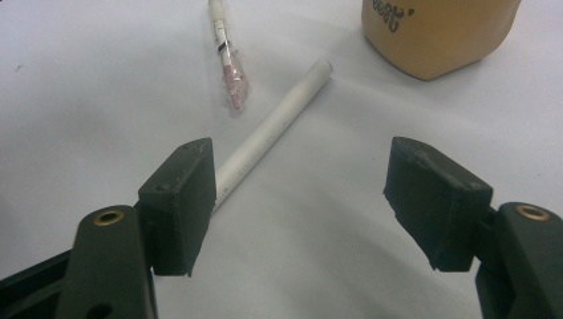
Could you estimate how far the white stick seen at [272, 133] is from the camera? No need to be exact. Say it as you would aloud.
Sixteen centimetres.
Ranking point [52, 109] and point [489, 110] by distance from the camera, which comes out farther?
Point [52, 109].
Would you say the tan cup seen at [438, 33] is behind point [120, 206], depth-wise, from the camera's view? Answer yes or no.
Yes.
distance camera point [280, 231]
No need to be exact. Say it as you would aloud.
Thirteen centimetres.
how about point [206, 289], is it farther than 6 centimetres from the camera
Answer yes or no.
Yes.
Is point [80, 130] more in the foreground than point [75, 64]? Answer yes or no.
Yes.
